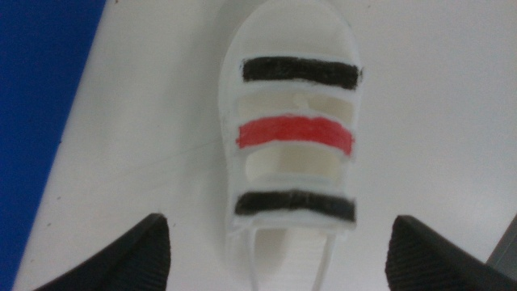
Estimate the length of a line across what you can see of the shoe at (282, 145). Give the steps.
True span ≈ 4.7 cm
Endpoints: (224, 145), (353, 145)
Apparent span = 353 − 224 = 129 px
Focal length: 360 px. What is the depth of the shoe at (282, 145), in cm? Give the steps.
Distance = focal length × true span / apparent span = 360 × 4.7 / 129 = 13.1 cm
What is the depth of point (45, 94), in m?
0.15
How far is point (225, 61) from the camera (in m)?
0.14
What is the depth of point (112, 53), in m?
0.15
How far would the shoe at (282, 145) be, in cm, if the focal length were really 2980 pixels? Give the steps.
Distance = focal length × true span / apparent span = 2980 × 4.7 / 129 = 108.6 cm
